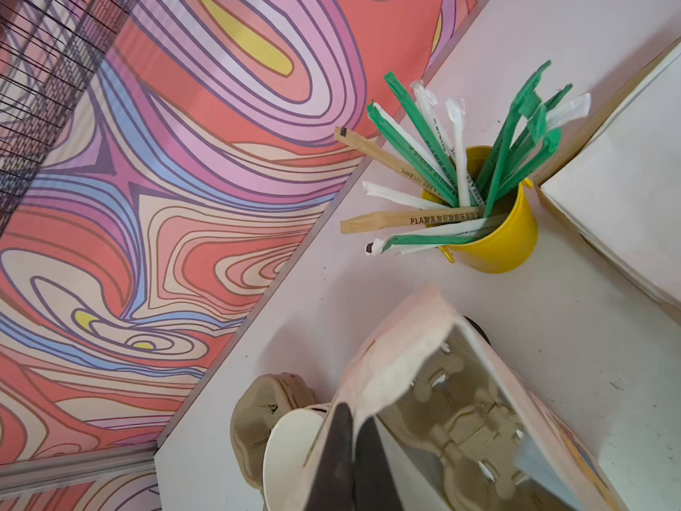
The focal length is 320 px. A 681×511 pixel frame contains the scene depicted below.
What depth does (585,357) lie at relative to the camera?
309 mm

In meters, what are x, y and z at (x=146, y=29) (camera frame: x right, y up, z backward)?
(-0.206, 0.226, -0.342)

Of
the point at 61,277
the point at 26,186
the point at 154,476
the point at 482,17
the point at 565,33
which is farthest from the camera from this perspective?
the point at 154,476

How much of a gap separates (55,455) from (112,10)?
69.4cm

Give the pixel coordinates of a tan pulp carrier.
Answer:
[461, 427]

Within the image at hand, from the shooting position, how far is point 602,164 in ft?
0.992

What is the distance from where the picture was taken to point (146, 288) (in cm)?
51.2

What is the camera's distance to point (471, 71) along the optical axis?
462 millimetres

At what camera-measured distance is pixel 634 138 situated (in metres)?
0.291

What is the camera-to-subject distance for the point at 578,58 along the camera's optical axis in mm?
376

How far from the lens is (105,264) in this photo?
0.461 m

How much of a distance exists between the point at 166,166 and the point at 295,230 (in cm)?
23.3

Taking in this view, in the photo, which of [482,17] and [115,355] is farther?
[115,355]

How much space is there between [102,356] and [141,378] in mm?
90

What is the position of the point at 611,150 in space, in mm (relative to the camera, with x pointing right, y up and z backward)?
(262, 95, -301)

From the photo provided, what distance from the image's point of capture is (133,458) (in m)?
0.692

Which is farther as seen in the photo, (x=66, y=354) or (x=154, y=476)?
(x=154, y=476)

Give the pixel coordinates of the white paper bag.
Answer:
[391,337]

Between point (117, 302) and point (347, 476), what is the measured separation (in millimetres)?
550
